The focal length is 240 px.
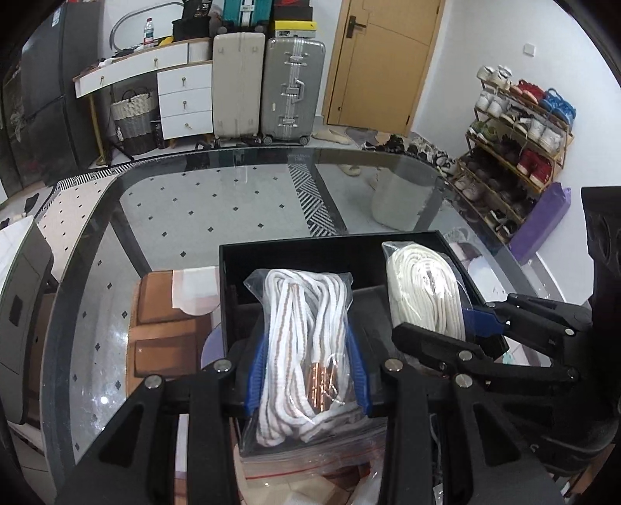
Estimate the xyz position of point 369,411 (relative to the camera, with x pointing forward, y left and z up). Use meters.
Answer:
(0.066, -0.020, -0.051)

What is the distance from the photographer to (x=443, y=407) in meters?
0.061

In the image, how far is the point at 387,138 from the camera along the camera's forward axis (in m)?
1.878

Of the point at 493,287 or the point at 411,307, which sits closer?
the point at 411,307

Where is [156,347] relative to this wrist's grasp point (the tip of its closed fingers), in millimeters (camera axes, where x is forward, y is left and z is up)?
(24, 124, -37)

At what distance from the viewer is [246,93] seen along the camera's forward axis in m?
1.136

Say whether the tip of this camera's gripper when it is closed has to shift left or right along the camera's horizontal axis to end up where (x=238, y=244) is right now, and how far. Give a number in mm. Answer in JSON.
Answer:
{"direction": "left", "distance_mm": 43}

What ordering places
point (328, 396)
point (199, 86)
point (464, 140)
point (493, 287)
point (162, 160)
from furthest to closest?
point (464, 140), point (199, 86), point (162, 160), point (493, 287), point (328, 396)

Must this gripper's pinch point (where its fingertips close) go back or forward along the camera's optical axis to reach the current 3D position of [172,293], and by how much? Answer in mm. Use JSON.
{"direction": "forward", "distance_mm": 59}

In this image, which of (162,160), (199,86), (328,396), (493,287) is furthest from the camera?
(199,86)

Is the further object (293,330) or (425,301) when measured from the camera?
(425,301)

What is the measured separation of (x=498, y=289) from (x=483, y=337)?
187mm

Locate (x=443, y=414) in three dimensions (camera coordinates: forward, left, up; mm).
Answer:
(61, -47, -55)

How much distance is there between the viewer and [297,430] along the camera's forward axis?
0.082 m

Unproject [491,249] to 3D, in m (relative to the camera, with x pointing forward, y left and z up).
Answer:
(0.317, -0.310, 0.014)

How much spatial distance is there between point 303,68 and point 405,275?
144.2cm

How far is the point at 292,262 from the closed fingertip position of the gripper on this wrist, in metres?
0.043

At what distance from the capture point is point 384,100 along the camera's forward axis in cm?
174.9

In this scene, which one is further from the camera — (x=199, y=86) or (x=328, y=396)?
(x=199, y=86)

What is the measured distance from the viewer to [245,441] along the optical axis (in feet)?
0.255

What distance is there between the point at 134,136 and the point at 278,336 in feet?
5.866

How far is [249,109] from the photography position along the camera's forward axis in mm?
1226

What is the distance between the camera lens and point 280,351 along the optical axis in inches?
3.90

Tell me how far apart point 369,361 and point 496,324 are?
3.87 inches

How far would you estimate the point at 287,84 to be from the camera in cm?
112.4

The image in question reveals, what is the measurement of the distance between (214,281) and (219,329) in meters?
0.049

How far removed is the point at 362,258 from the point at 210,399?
0.458 ft
